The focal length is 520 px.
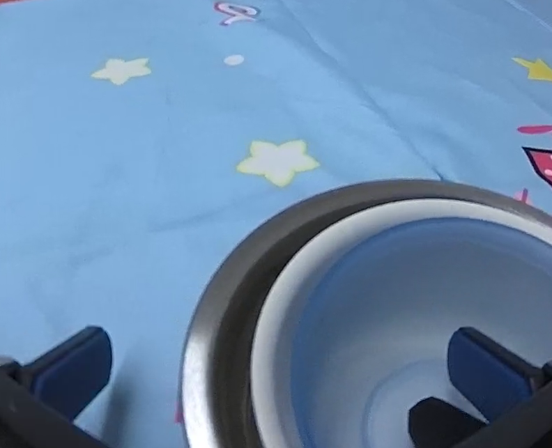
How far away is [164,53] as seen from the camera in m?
0.324

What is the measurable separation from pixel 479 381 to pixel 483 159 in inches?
6.60

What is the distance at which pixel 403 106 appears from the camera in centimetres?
28.9

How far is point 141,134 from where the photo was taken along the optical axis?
0.257m

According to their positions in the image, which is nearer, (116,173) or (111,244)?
(111,244)

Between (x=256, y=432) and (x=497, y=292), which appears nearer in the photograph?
(x=256, y=432)

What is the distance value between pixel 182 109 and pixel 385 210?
16.3 centimetres

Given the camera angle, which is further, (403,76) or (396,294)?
(403,76)

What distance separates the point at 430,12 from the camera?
0.414m

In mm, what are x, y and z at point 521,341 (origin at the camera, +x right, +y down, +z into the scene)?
(77, 38, 149)

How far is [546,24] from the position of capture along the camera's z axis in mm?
434

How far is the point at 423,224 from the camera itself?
147mm

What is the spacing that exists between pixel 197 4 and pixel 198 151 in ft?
0.646

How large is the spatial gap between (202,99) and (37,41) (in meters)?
0.156

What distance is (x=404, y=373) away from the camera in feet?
0.497

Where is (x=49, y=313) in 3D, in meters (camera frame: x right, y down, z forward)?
(-0.082, 0.033, 0.173)

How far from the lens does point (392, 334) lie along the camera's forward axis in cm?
15.3
